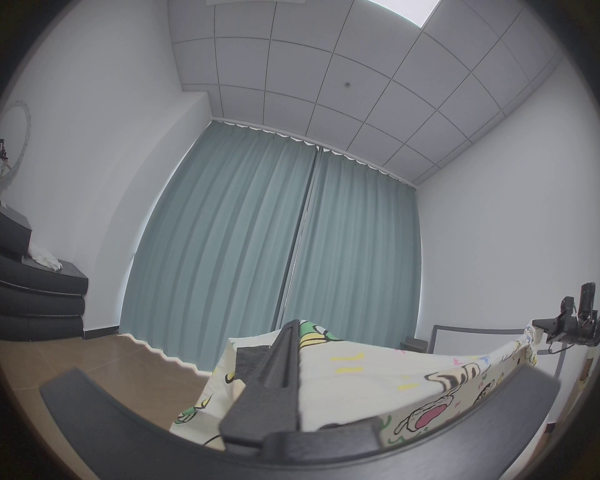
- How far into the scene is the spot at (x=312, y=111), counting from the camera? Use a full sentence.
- The range from the camera to the spot at (x=312, y=111) is 160.6 centimeters.
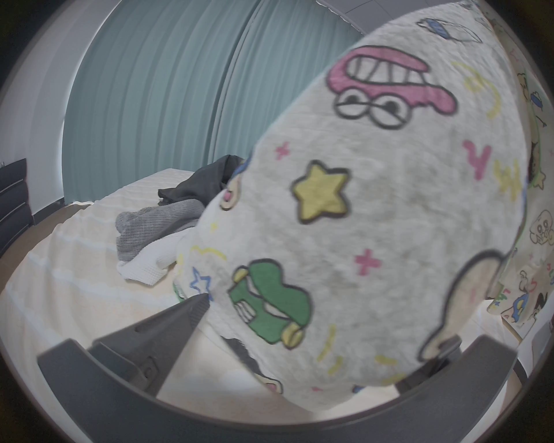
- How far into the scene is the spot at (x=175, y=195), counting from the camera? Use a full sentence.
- The range from the camera to the spot at (x=175, y=195) is 27.2 centimeters.
